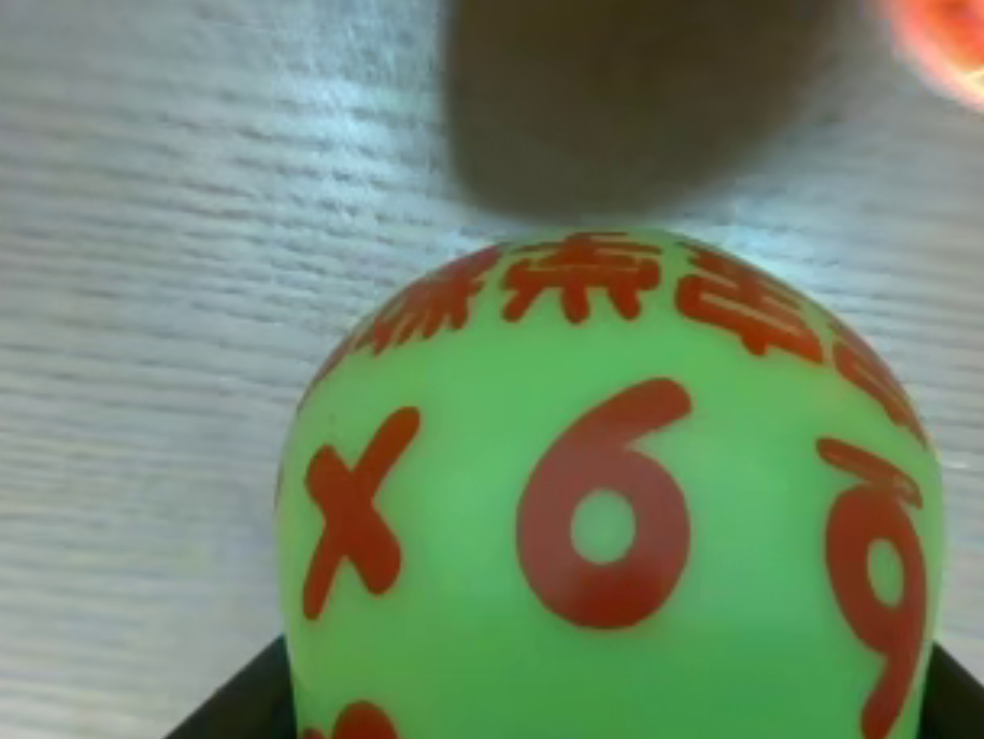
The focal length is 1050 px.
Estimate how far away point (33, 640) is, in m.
0.186
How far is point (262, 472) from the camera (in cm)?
16.2
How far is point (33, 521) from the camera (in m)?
0.168
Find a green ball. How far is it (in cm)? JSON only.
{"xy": [614, 534], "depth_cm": 6.6}
